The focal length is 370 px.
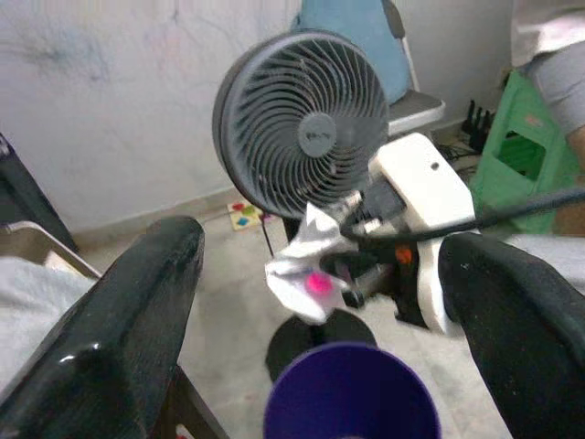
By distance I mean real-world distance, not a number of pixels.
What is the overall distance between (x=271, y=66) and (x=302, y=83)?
0.048 metres

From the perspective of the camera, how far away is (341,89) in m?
0.518

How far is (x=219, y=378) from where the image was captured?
0.968 m

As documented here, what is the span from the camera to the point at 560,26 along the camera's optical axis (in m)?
0.800

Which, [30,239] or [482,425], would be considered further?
[482,425]

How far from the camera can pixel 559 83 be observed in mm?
822

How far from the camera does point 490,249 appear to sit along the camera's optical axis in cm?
8.5

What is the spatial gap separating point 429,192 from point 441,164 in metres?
0.019

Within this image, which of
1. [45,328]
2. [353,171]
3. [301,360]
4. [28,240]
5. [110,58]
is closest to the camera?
[45,328]

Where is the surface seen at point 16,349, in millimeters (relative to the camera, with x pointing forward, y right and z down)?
(248, -188, 85)

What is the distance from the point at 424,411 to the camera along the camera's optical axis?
0.598 m

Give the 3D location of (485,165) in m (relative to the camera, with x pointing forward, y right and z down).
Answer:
(1.232, 0.618, -0.186)

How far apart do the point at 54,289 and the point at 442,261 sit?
0.321 m

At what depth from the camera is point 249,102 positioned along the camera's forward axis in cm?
47.0

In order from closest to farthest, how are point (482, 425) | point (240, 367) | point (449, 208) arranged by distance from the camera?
1. point (449, 208)
2. point (482, 425)
3. point (240, 367)

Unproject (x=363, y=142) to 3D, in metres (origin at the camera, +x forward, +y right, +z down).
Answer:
(0.562, 0.097, -0.120)

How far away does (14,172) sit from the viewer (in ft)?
3.889

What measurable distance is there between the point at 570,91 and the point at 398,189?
85.7cm

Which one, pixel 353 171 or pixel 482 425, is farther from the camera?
pixel 482 425

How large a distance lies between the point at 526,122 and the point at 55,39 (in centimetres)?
141.2

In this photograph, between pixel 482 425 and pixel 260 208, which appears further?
pixel 482 425

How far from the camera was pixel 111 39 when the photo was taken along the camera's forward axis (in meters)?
1.165

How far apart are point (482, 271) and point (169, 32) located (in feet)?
4.503
